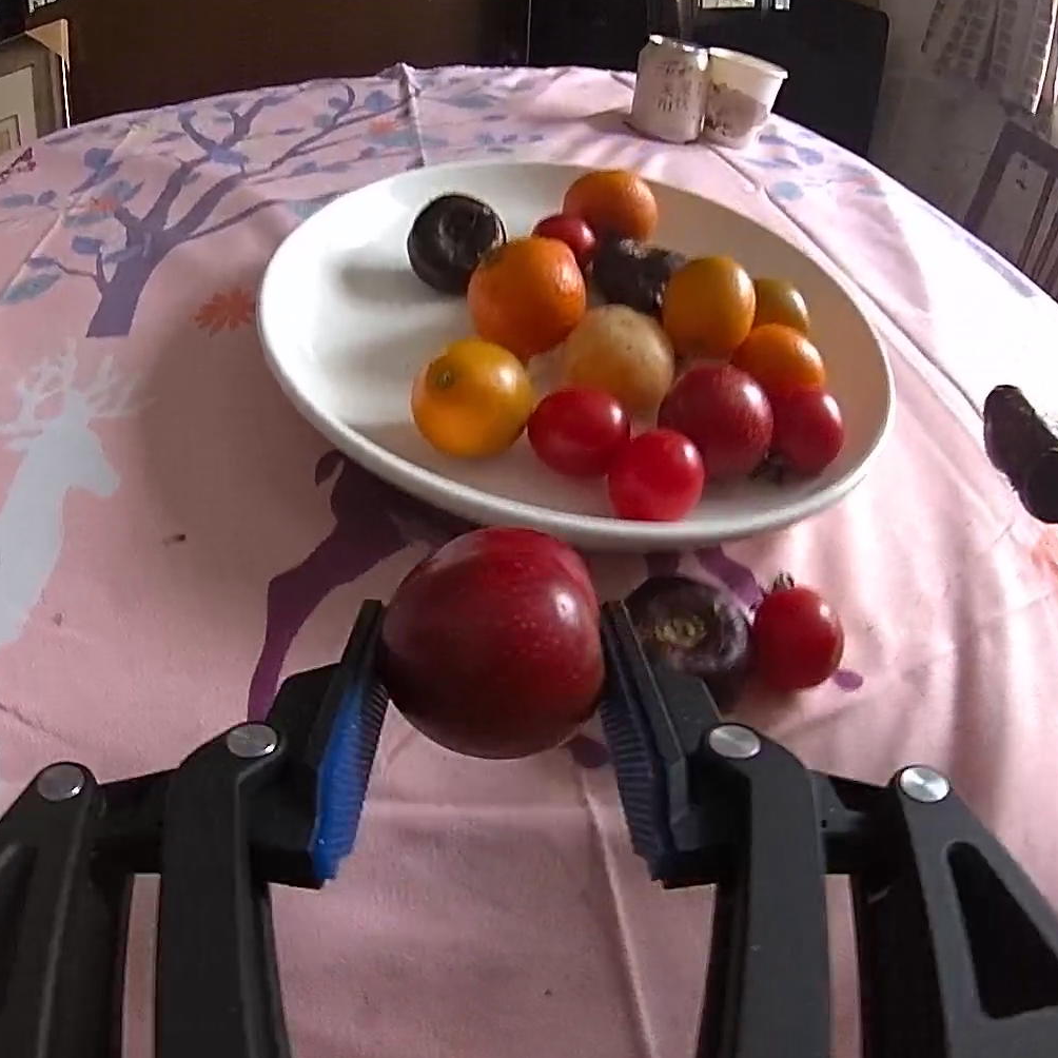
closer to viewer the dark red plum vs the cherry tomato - The dark red plum
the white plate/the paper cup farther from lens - The paper cup
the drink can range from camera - 19 inches
